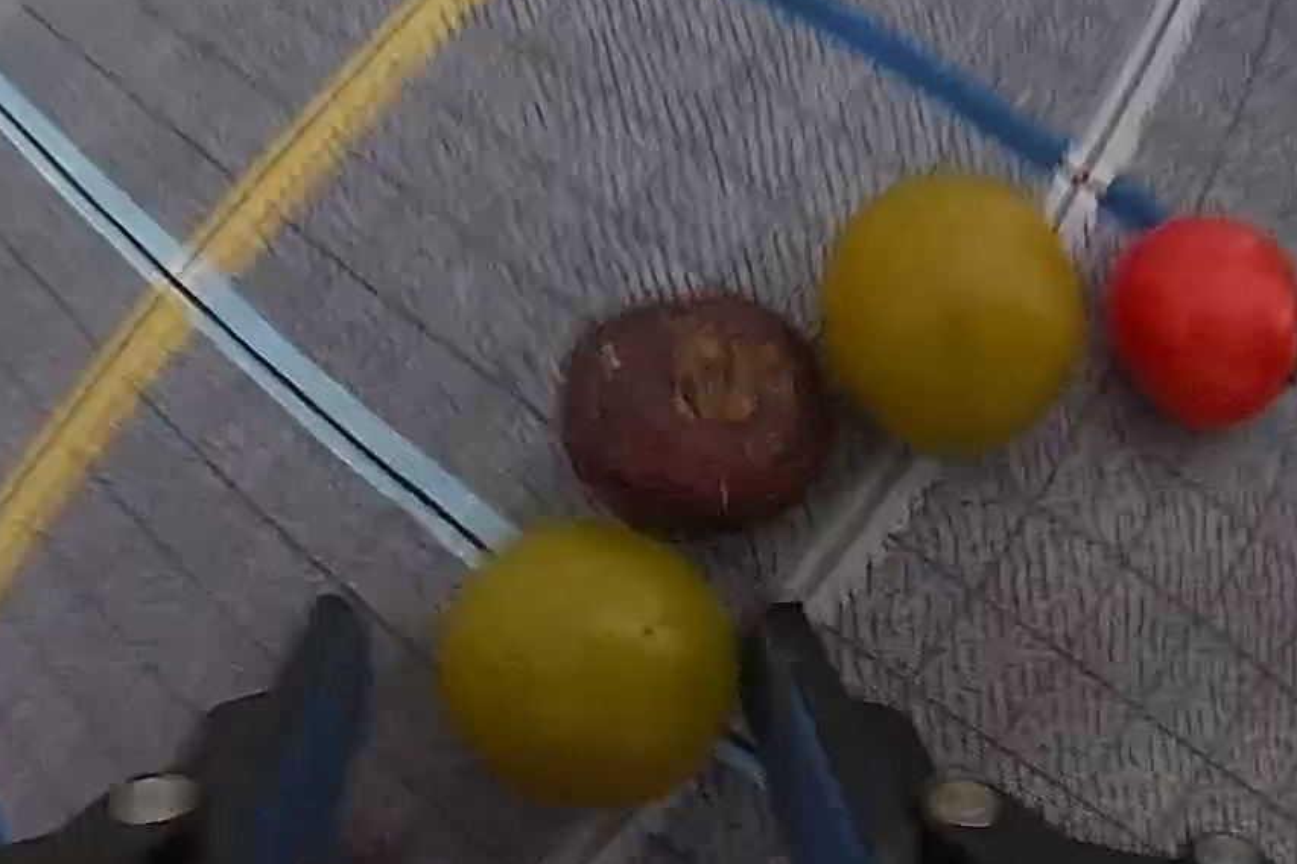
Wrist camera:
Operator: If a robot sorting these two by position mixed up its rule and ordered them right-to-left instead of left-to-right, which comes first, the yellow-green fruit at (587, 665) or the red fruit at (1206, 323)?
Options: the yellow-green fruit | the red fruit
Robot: the red fruit
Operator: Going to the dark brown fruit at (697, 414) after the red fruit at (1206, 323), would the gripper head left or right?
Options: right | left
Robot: left
